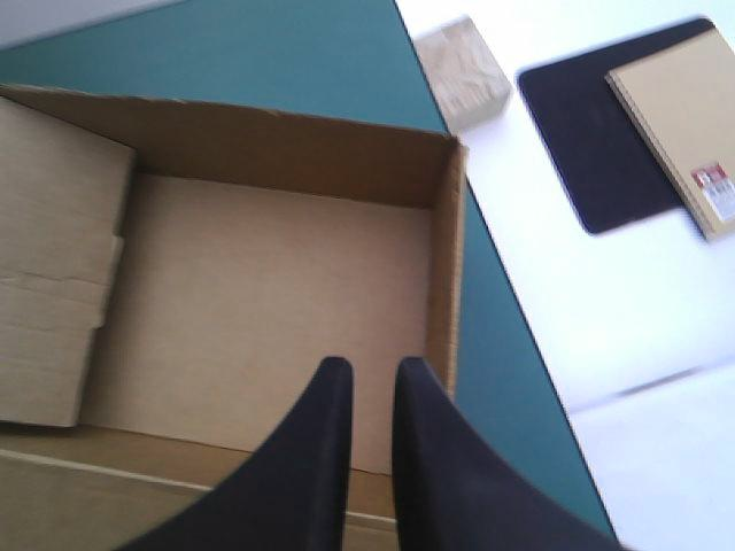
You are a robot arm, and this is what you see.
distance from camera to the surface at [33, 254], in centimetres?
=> About 34.2 cm.
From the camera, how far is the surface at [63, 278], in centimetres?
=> About 35.4 cm.
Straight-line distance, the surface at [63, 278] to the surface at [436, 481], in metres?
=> About 0.342 m.
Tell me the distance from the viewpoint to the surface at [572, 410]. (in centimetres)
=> About 43.5 cm.
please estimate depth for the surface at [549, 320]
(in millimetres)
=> About 467 mm.
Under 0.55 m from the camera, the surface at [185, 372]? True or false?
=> True.
